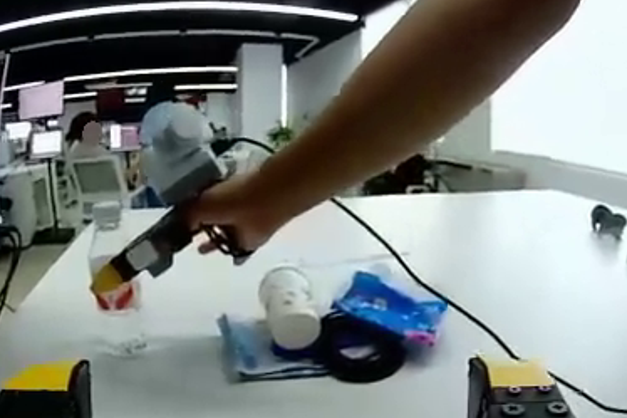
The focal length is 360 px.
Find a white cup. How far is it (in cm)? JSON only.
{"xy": [287, 299], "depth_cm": 37.6}
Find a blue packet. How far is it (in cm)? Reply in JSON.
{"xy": [369, 299], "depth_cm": 42.4}
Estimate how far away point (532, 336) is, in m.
0.363
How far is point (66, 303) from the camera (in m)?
0.486
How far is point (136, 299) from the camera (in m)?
0.371
